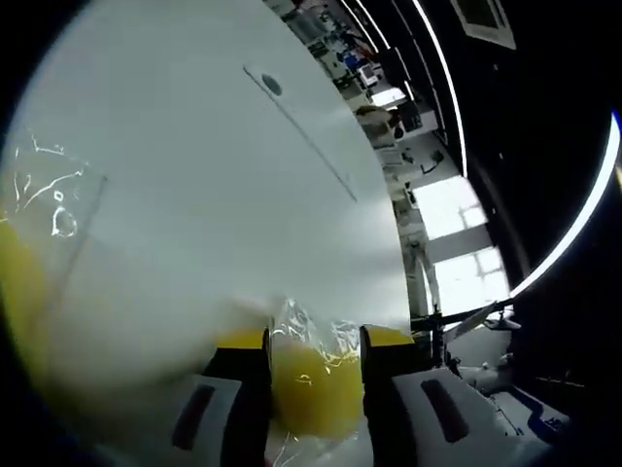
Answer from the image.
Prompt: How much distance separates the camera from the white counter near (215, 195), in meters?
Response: I'd estimate 0.123 m.

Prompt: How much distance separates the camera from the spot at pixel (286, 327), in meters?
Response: I'd estimate 0.143 m.

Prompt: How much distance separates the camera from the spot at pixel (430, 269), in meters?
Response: I'd estimate 4.036 m.

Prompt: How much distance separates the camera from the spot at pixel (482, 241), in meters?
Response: I'd estimate 3.684 m.

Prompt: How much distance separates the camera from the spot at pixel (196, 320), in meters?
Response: I'd estimate 0.089 m.

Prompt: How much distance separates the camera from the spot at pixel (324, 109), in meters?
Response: I'd estimate 0.407 m.

